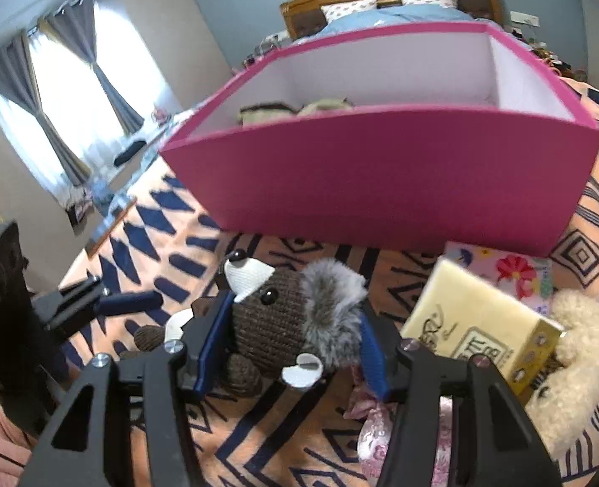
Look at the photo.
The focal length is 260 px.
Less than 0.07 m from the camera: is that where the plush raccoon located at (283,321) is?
No.
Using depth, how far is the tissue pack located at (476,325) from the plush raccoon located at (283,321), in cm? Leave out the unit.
8
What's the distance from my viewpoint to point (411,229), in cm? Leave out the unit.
15
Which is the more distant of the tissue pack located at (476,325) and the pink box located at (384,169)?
pink box
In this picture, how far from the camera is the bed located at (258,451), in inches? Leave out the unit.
5
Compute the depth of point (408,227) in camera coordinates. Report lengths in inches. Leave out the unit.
6
